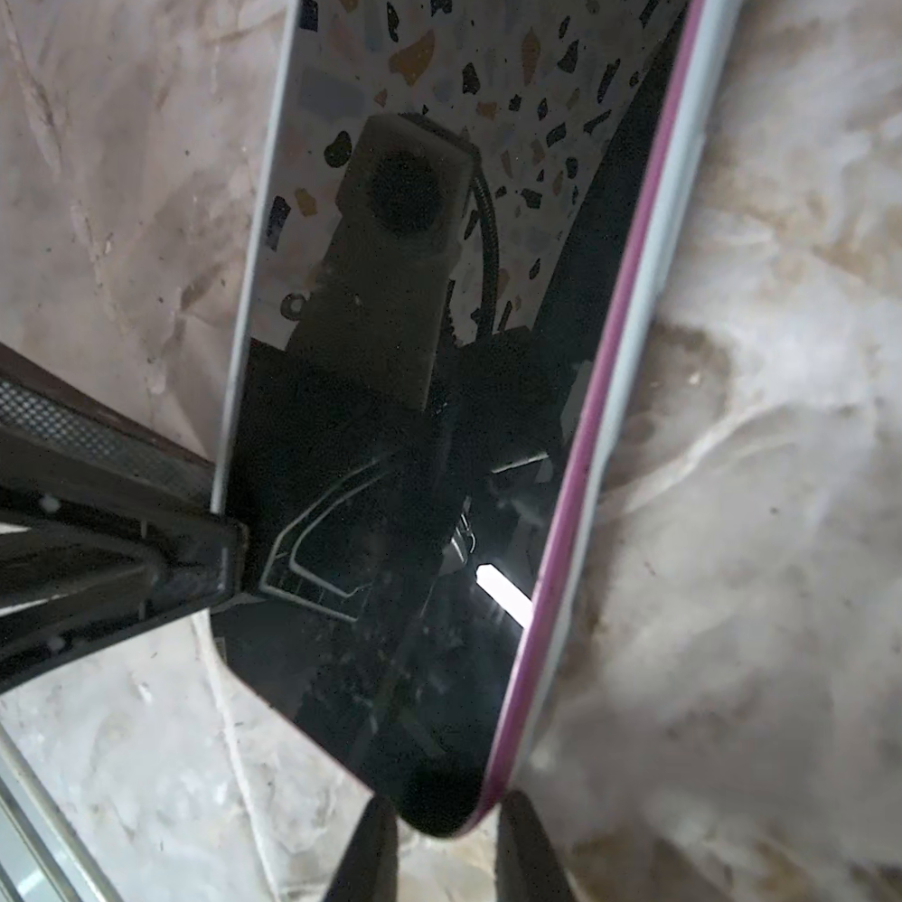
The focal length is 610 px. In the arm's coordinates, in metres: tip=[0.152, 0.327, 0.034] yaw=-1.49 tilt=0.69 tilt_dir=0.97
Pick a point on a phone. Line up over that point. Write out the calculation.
Phone: at (499, 79)
Going straight down, the gripper lands at: (447, 822)
Offset right in the picture ≈ 0.008 m
Offset up in the picture ≈ 0.104 m
Picture right, in the arm's axes = (cos(yaw), sin(yaw)) = (cos(-1.49), sin(-1.49)) = (0.081, -0.997)
Picture up, in the arm's axes = (-sin(yaw), cos(yaw)) = (0.997, 0.081)
Move = offset right × picture right + offset up × picture up = 0.008 × (0.081, -0.997) + 0.104 × (0.997, 0.081) = (0.104, 0.000) m
Goal = tip + move = (0.152, 0.327) + (0.104, 0.000) = (0.256, 0.327) m
Distance to move = √(0.104² + 0.000²) = 0.104 m
Already lined up (within 0.02 m)? 0.104 ≥ 0.02, so no
